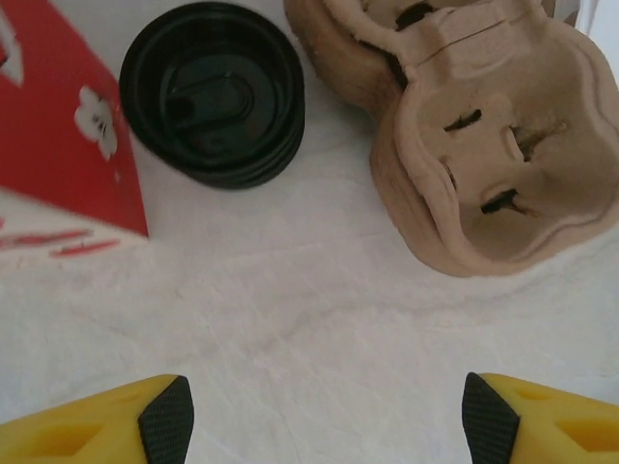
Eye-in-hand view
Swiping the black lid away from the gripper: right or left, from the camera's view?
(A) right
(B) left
(B) left
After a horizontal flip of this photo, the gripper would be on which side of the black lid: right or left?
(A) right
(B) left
(B) left
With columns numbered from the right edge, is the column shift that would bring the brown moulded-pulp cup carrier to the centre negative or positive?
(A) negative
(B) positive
(B) positive
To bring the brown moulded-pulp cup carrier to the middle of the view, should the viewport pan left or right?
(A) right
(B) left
(A) right
